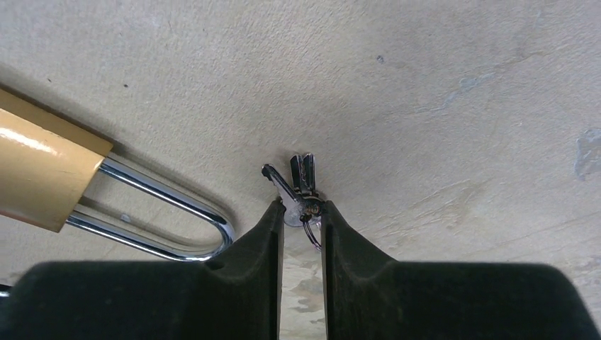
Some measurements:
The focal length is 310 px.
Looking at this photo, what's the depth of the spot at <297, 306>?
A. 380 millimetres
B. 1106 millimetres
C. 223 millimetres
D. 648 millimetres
C.
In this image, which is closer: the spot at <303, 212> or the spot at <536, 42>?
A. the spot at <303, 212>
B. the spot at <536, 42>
B.
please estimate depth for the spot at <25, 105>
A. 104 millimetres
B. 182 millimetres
A.
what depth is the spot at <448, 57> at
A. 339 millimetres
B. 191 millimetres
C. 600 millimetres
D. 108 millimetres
D.
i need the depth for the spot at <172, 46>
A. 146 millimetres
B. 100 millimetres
B.
